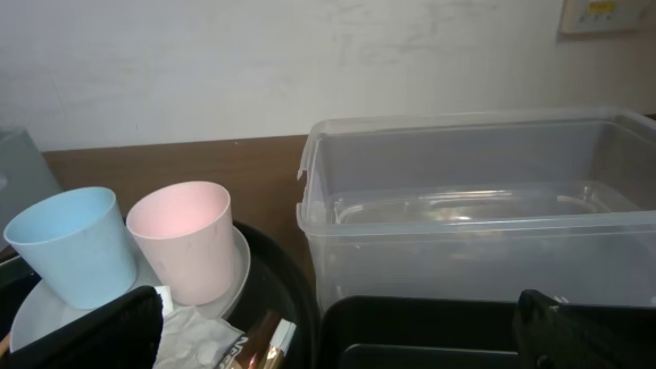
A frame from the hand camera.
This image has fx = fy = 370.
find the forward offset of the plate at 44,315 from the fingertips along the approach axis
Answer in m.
0.153 metres.
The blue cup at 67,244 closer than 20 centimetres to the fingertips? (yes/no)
No.
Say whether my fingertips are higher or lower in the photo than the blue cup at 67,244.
Lower.
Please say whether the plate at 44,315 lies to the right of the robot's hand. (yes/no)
No.
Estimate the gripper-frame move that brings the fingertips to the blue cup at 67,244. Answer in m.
Left: 0.194 metres, down: 0.087 metres and forward: 0.145 metres.
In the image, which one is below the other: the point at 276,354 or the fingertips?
The point at 276,354.
